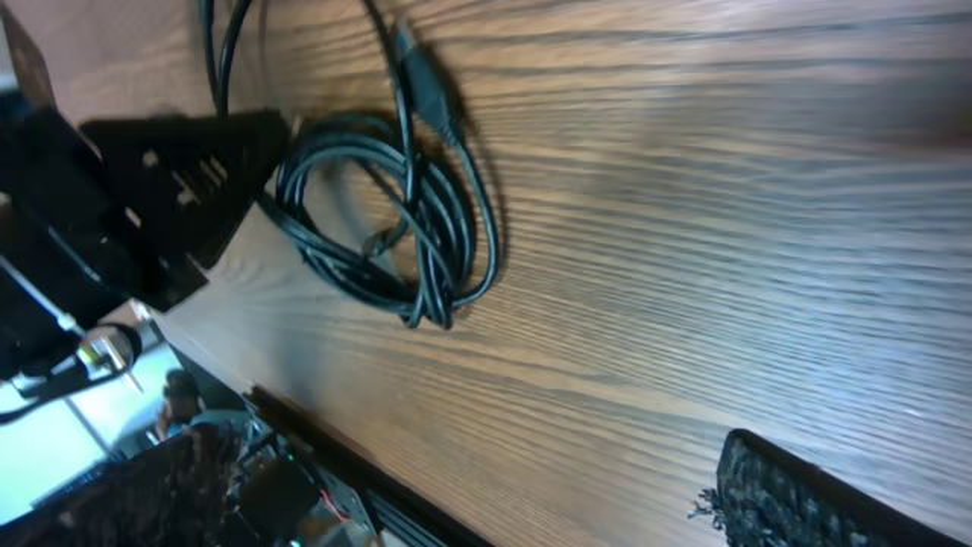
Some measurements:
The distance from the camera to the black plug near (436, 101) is 7.1 inches.
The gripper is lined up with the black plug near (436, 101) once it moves 0.7 inches to the left and 2.1 inches up.
